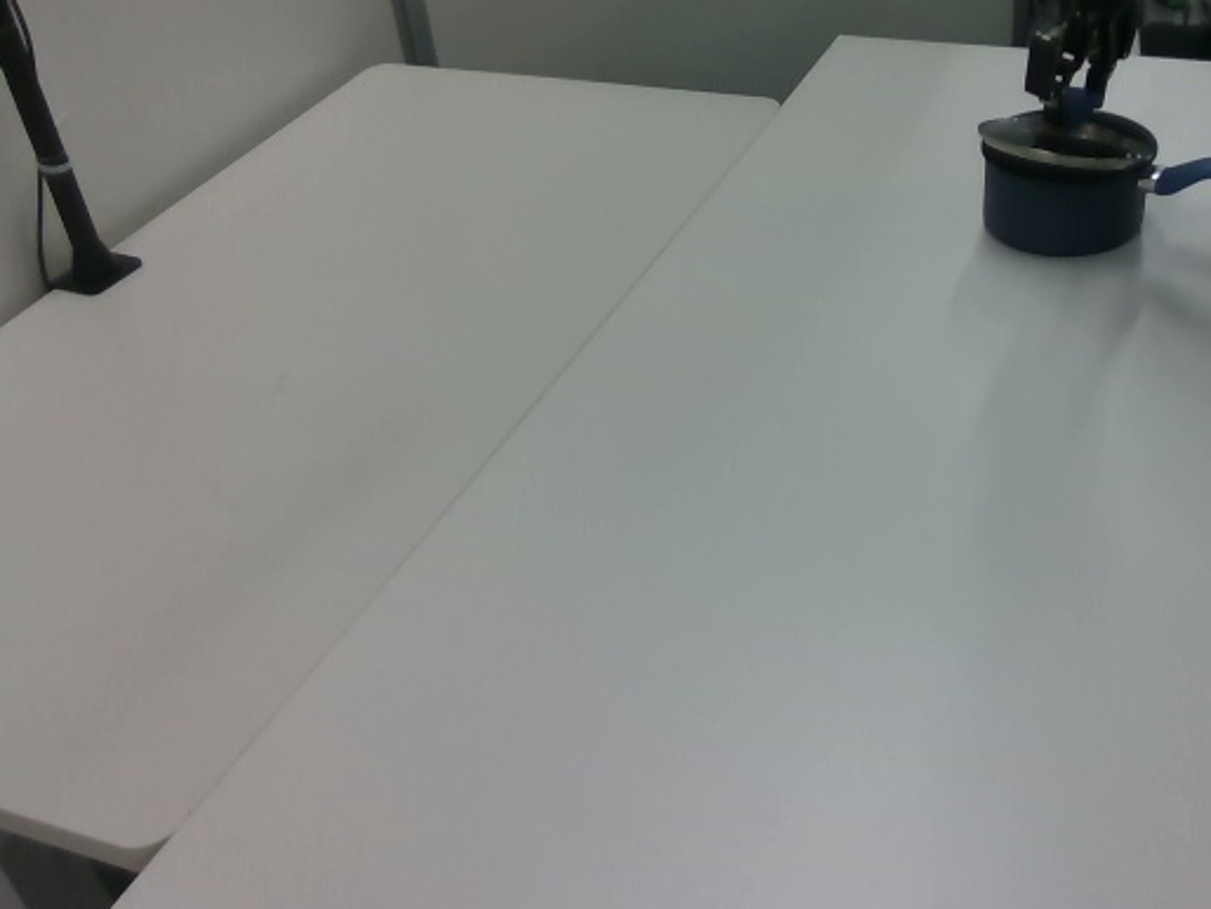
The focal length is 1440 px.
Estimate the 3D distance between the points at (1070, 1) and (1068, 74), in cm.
7.1
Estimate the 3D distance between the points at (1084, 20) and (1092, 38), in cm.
1.9
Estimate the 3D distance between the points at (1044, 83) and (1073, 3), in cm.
7.7
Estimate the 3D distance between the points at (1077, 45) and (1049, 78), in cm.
4.2
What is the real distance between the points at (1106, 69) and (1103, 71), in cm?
0.3
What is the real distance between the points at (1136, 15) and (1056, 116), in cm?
12.3
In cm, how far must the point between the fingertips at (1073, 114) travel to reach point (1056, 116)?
4.1
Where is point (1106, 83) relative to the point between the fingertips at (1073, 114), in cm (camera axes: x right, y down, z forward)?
3.0, -2.8, -0.8
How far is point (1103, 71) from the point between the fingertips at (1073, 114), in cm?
4.9
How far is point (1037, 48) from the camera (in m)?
1.317
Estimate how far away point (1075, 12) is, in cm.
130.6
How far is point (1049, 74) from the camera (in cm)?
132.5
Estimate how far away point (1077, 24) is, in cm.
131.4
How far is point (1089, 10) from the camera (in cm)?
129.9
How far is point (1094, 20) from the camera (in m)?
1.329
